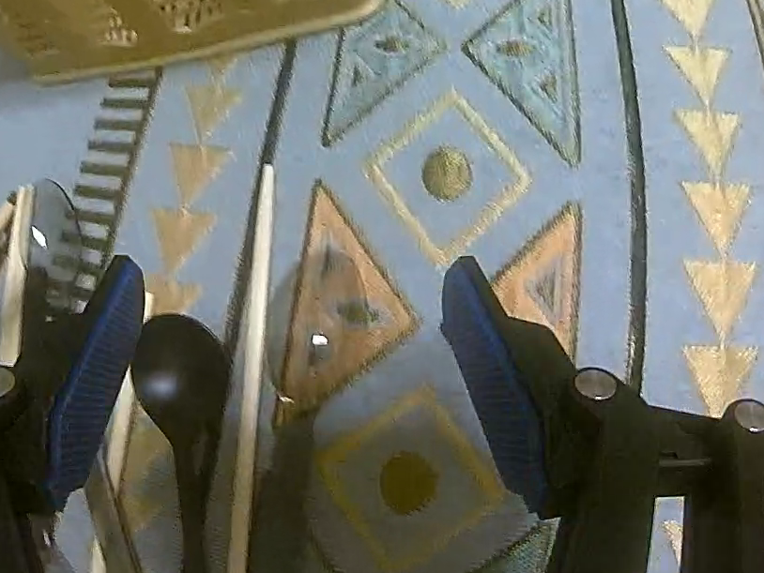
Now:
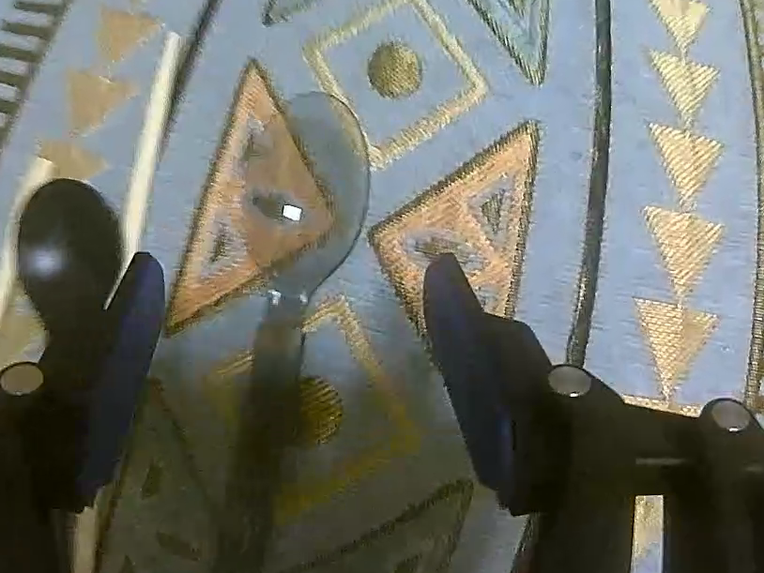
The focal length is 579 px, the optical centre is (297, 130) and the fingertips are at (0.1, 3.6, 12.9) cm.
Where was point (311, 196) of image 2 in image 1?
[388, 300]
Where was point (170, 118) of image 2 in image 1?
[254, 246]
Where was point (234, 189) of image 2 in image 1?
[319, 302]
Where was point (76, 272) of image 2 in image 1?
[191, 393]
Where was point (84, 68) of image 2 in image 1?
[165, 204]
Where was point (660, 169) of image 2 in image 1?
[694, 224]
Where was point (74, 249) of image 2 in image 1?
[185, 373]
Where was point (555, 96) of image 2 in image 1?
[592, 174]
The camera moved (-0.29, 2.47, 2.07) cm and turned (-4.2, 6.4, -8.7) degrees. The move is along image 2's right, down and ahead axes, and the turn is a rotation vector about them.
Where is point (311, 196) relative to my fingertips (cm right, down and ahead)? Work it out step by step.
Match in image 1: (388, 300)
Lens distortion: too large to triangulate
Depth by eye ≈ 16.2 cm
Right of the camera = (x − centre x) × depth / focal length = (311 − 297) × 16.2 / 579 = 0.4 cm
Down from the camera = (y − centre y) × depth / focal length = (196 − 130) × 16.2 / 579 = 1.8 cm
Offset = (right, down, depth) − fingertips = (0.4, 1.8, 16.2) − (0.1, 3.6, 12.9) = (0.3, -1.8, 3.3) cm
Would closing now pinch that exact spot? no
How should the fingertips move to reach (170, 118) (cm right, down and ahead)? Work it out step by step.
Match in image 1: (254, 246)
Lens distortion: small
Corrected for the turn = (254, 246) rotated by (4.2, -6.4, 8.7) degrees = (175, 191)
Shift in y = 191 − 118 = 73 px
Pixels from centre = 191 − 130 = 61 px
Depth = (focal length × move down − pixels from centre × move ahead) / shift = (579 × 2.47 − 61 × 2.07) / 73 = (1430.13 − 126.27) / 73 = 1303.86 / 73 = 17.9 cm
Right of the camera = (x − centre x) × depth / focal length = (170 − 297) × 17.9 / 579 = -3.9 cm
Down from the camera = (y − centre y) × depth / focal length = (118 − 130) × 17.9 / 579 = -0.4 cm
Offset = (right, down, depth) − fingertips = (-3.9, -0.4, 17.9) − (0.1, 3.6, 12.9) = (-4.0, -4.0, 5.0) cm
Would closing now pinch that exact spot? no
